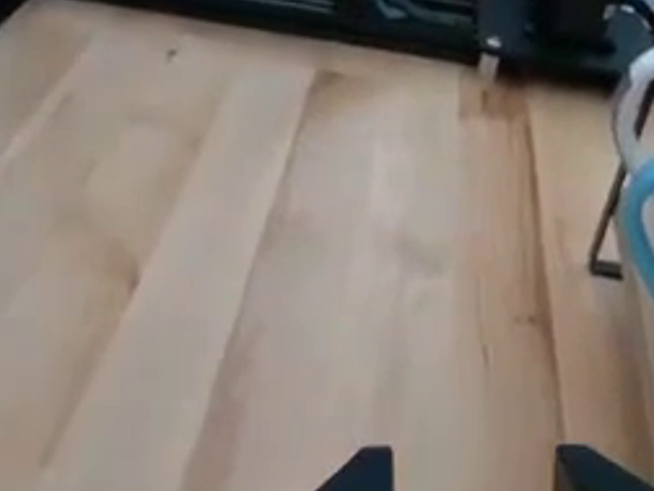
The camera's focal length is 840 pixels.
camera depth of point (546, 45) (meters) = 0.570
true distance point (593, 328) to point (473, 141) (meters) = 0.166
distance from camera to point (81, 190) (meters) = 0.426
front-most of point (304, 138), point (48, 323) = point (48, 323)
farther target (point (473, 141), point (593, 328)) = point (473, 141)
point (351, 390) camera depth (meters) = 0.335
